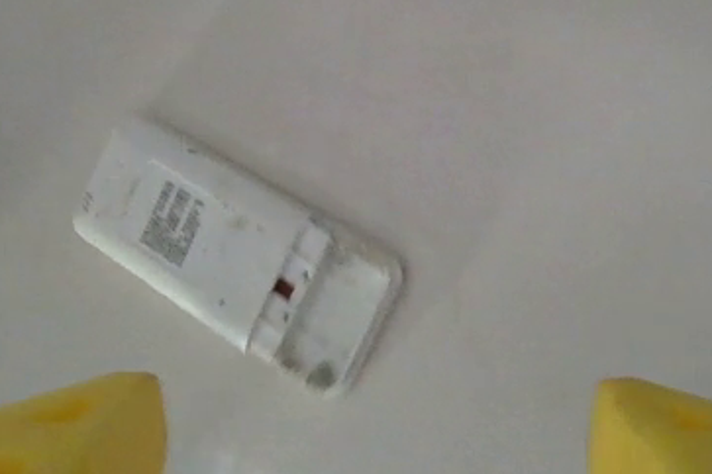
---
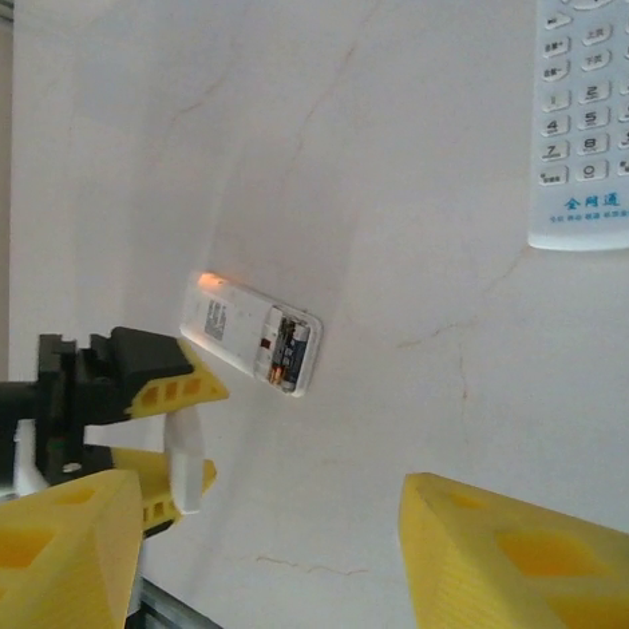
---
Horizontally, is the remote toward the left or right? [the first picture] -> left
